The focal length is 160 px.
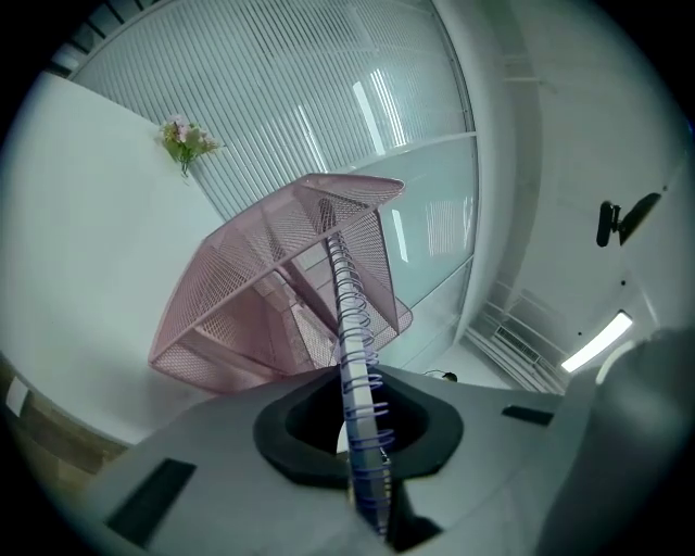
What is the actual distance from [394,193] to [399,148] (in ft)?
2.547

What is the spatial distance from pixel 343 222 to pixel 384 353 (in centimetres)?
159.7

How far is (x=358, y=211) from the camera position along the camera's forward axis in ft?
0.393

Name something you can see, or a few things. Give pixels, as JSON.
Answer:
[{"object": "organizer", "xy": [251, 292]}, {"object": "spiral binding", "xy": [354, 316]}]

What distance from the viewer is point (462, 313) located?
2054 mm

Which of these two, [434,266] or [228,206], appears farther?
[434,266]

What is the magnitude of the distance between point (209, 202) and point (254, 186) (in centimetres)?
16.6

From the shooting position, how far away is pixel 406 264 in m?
1.017

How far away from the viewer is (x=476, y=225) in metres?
1.229

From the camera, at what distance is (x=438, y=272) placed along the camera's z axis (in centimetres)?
124.9

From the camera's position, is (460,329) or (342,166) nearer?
(342,166)

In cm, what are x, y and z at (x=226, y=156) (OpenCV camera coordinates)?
(-40.4, -40.4, 38.0)

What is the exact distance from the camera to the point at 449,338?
2415mm

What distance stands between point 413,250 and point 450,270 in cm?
62.1

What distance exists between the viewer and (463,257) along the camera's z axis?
1359 mm

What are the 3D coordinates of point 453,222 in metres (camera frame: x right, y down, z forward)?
(0.751, -0.434, 1.053)

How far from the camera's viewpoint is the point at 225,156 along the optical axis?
14.91 inches
